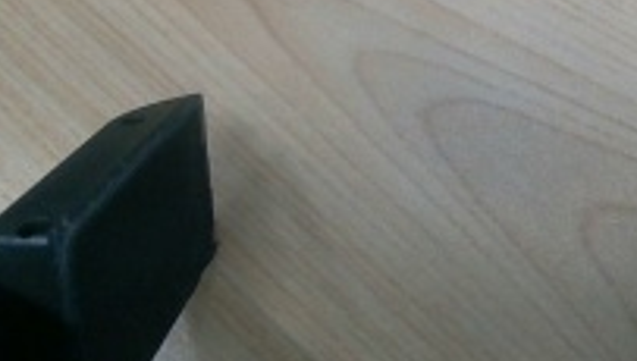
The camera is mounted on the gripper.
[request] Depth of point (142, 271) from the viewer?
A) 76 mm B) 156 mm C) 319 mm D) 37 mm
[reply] A)
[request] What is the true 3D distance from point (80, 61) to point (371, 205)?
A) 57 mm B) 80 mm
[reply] A)
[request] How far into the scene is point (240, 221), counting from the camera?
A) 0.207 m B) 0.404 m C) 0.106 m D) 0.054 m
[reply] C)
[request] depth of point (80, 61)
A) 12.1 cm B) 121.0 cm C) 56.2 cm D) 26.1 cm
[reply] A)
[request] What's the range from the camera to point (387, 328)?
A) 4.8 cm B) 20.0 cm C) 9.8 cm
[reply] C)
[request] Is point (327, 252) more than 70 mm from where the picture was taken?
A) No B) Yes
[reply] B)
